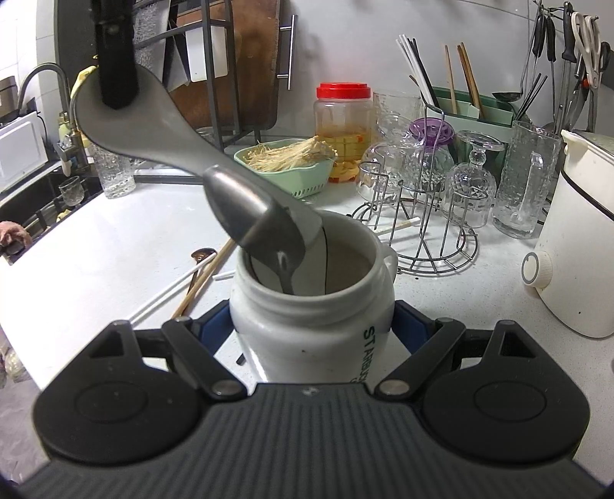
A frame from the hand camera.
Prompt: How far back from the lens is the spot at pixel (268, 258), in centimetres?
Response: 9.9cm.

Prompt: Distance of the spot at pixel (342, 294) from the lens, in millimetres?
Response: 94mm.

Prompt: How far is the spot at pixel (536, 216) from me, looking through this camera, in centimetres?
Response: 29.6cm.

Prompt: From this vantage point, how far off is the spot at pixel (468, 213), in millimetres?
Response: 310mm.

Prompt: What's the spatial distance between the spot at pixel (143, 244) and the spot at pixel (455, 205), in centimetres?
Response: 41.9cm.

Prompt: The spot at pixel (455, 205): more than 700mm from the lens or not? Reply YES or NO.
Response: NO.

